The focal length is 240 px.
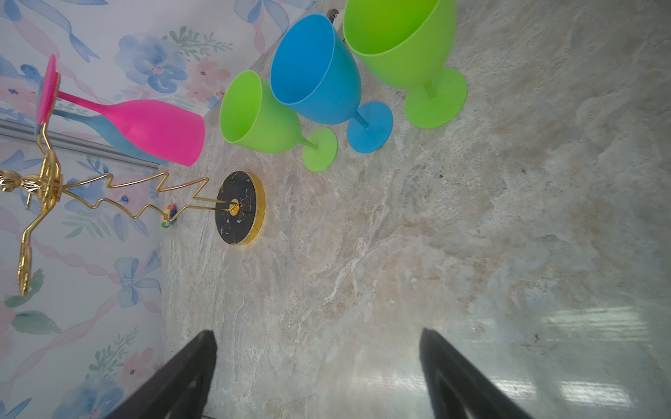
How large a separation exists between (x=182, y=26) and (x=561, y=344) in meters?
0.739

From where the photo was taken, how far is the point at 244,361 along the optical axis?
478mm

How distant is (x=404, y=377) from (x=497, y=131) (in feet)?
0.989

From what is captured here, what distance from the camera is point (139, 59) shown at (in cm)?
52.6

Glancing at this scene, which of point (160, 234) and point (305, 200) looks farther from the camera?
point (160, 234)

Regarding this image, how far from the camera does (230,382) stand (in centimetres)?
49.6

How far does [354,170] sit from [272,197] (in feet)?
0.610

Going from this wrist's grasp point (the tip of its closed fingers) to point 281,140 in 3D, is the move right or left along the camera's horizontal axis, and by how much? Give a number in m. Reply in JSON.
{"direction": "left", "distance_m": 0.046}

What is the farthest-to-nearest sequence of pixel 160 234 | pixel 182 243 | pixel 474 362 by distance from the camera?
pixel 160 234
pixel 182 243
pixel 474 362

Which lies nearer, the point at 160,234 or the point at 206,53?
the point at 206,53

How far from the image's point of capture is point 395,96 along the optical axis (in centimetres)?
34.2

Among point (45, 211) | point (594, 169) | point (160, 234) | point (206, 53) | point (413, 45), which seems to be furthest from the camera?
point (160, 234)

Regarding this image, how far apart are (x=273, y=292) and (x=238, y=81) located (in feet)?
1.110

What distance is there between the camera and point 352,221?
36.4cm

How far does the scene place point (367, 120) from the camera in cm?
36.1

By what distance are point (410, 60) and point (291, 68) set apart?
136 millimetres

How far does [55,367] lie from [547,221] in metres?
0.985

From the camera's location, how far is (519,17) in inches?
10.39

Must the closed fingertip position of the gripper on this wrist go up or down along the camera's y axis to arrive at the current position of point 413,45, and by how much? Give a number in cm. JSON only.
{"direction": "up", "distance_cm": 16.5}

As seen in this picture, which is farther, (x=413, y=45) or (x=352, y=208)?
(x=352, y=208)

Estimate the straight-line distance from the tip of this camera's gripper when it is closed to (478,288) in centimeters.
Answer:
25.1

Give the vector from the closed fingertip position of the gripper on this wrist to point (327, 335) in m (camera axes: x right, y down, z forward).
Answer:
(0.017, 0.136, 0.277)

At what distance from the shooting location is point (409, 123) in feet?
1.071

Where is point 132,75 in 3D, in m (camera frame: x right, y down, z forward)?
(-0.439, -0.301, 0.558)

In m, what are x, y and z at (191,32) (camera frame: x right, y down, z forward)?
(-0.264, -0.351, 0.495)

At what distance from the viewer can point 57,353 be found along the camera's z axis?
1.871 feet

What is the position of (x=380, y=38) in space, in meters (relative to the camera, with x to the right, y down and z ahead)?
(0.062, -0.159, 0.231)
